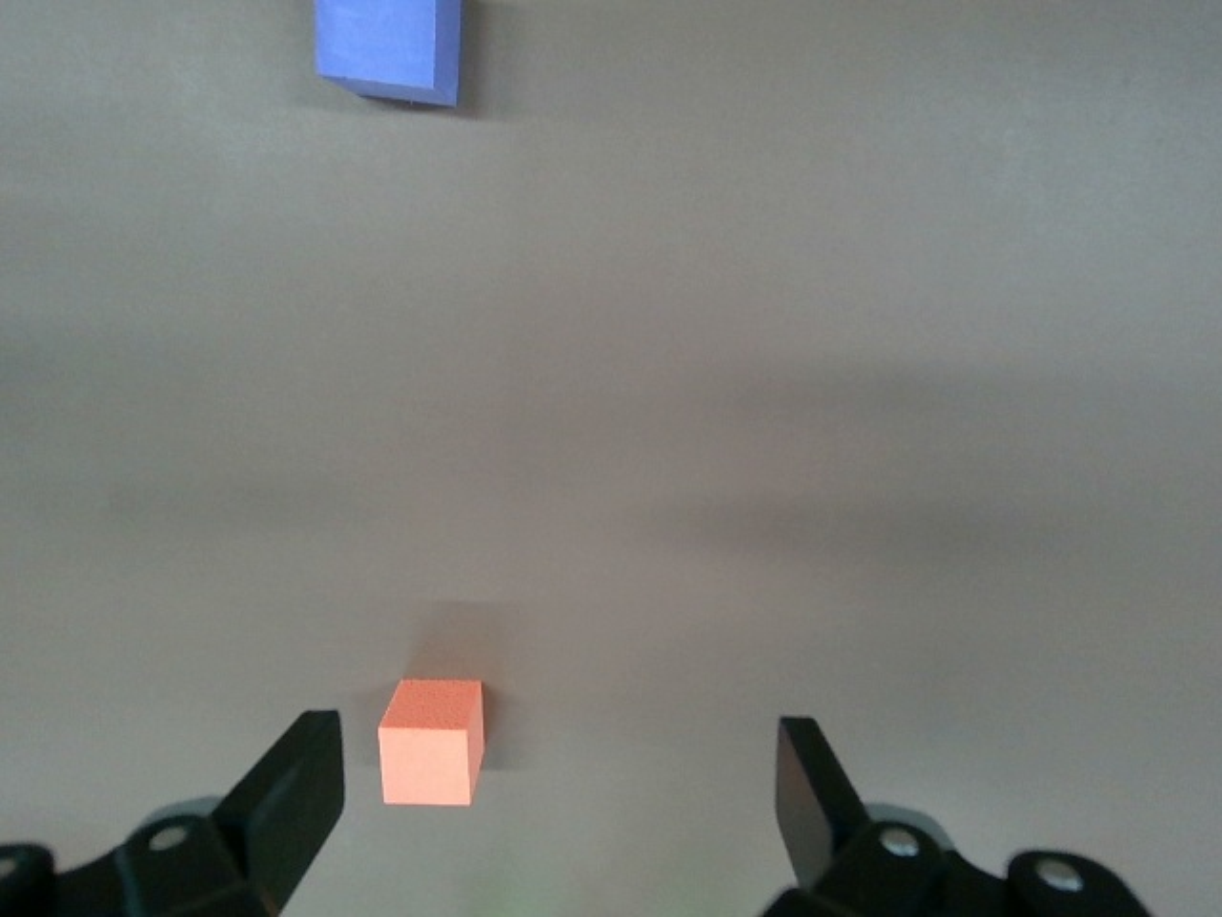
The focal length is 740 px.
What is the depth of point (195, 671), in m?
0.544
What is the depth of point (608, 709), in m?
0.558
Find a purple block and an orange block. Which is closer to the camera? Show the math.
Purple block: pixel (388, 46), depth: about 36.8 cm
Orange block: pixel (430, 742), depth: about 49.8 cm
Compare the depths: 36.8 < 49.8
Closer to the camera: purple block
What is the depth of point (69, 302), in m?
0.460
